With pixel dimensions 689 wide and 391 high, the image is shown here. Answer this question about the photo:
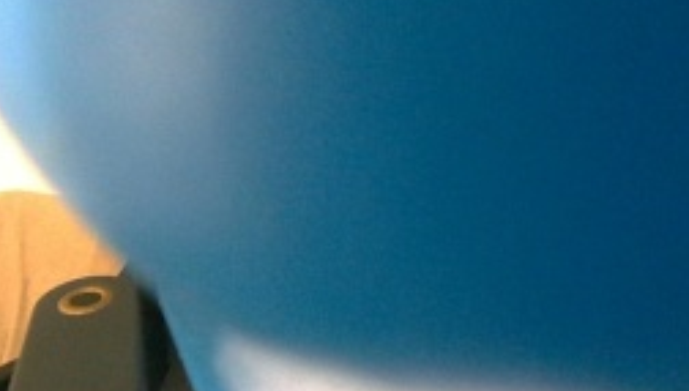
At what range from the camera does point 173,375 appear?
0.081 metres

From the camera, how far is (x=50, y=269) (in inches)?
14.50

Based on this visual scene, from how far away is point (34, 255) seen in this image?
368 millimetres

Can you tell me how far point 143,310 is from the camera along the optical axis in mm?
80

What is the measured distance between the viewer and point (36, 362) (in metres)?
0.070

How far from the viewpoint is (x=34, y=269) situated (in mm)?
365

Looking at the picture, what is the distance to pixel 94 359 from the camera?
0.070 m
